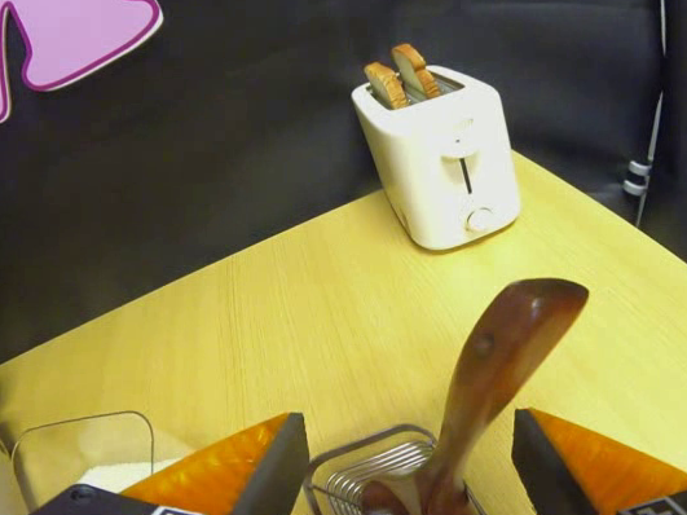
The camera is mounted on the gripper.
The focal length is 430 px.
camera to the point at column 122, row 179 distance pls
About 43.1cm.
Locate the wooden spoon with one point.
column 488, row 383
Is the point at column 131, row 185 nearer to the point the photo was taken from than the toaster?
No
